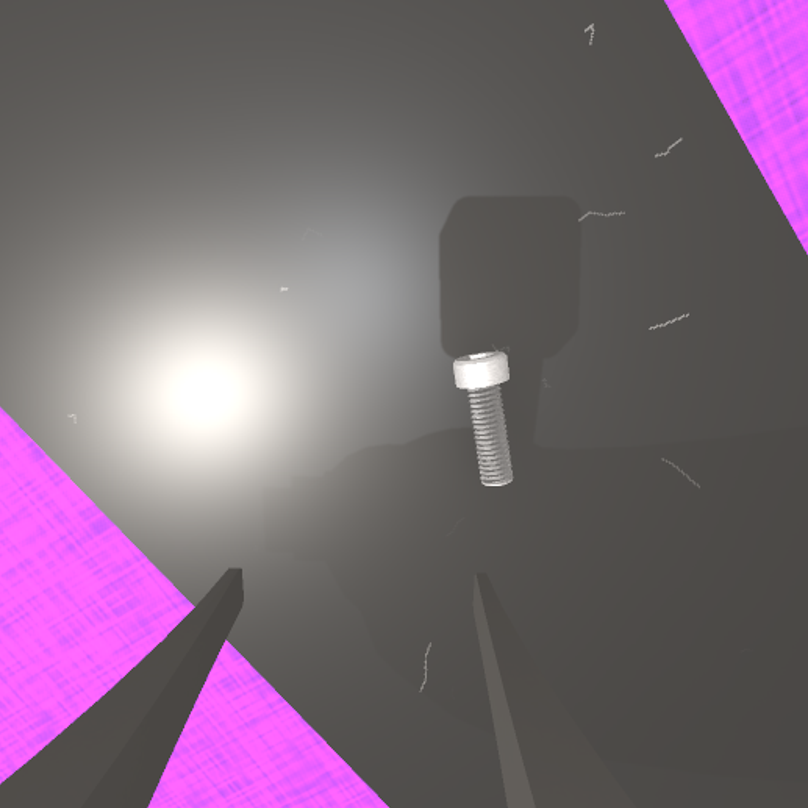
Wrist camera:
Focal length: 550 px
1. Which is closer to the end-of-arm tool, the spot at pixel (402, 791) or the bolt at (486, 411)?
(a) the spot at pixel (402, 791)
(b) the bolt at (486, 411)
(b)
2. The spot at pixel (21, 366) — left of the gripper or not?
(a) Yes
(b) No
(a)
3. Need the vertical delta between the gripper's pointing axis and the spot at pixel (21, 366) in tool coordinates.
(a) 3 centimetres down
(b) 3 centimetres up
(b)
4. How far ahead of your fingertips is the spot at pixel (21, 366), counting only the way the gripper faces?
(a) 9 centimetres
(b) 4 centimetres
(a)
